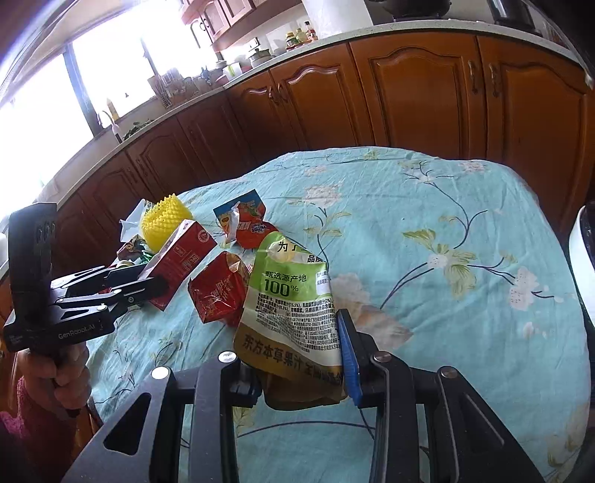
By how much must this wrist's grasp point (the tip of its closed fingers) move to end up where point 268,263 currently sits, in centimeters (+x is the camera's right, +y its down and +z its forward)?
(-2.2, -3.1, 1.2)

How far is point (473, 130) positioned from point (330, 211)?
67.1cm

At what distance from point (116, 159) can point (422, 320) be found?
1392 mm

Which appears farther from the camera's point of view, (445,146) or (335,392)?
(445,146)

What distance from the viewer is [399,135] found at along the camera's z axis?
2.392ft

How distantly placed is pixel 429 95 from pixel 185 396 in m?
0.872

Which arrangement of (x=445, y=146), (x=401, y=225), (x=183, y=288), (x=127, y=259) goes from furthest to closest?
(x=445, y=146) > (x=127, y=259) > (x=183, y=288) > (x=401, y=225)

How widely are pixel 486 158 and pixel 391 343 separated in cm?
78.7

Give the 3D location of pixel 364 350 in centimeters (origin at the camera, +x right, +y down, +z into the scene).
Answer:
(2.5, 3.8, 8.4)

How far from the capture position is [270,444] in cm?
11.5

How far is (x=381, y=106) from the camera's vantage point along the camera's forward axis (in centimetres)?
68.4

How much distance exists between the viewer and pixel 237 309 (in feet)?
0.603

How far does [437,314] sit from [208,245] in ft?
0.634

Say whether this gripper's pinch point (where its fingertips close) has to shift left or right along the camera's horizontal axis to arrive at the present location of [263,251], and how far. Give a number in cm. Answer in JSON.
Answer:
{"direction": "left", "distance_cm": 2.7}

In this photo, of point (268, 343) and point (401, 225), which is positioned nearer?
point (268, 343)

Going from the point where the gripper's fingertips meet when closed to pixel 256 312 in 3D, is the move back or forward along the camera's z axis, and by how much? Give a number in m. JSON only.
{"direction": "back", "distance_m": 0.021}

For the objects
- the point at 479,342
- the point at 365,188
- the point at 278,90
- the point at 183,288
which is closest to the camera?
the point at 479,342

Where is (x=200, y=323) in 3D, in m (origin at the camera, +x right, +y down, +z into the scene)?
(-0.105, 0.071, 0.212)

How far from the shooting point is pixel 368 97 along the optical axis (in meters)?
0.686

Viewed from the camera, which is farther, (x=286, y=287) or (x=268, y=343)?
(x=286, y=287)

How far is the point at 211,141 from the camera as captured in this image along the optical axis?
1198 mm

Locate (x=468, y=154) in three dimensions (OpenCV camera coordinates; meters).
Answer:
(0.573, -0.350, 0.580)

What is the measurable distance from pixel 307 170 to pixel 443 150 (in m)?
0.603

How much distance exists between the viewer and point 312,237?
9.95 inches

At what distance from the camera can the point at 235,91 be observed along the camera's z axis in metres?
1.073

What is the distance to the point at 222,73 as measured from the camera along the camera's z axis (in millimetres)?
1313

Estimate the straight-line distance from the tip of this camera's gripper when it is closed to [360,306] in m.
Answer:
0.065
